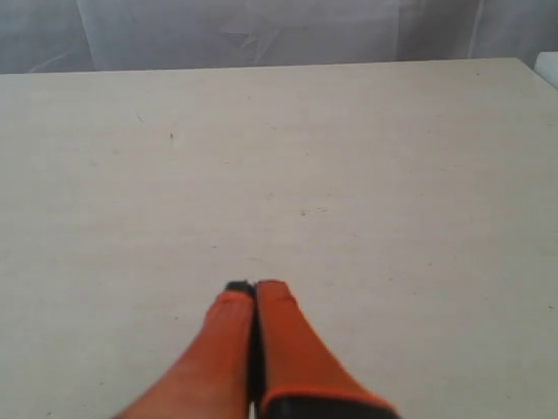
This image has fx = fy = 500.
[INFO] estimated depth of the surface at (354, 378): 0.30 m
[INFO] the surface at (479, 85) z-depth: 0.60 m
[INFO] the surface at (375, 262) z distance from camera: 0.37 m
